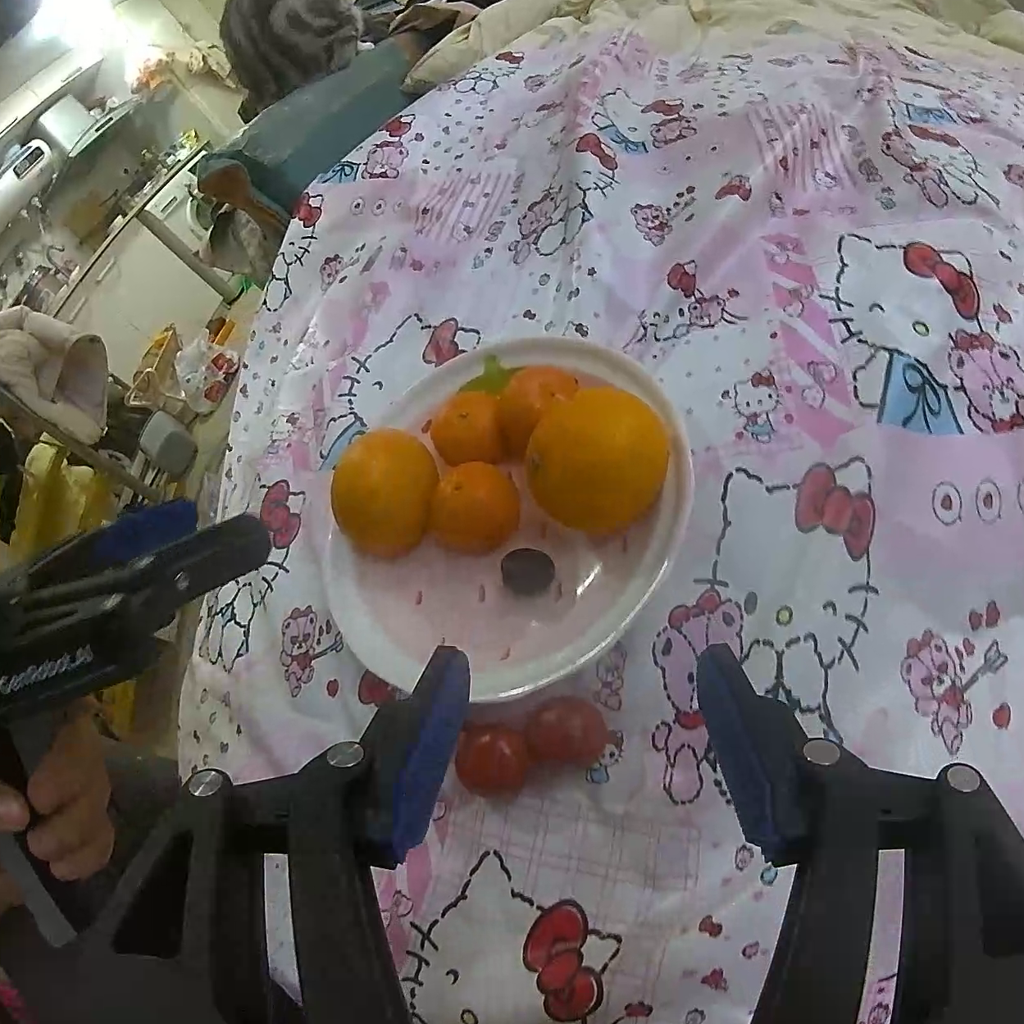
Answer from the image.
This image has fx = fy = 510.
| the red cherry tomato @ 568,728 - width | 1.3in |
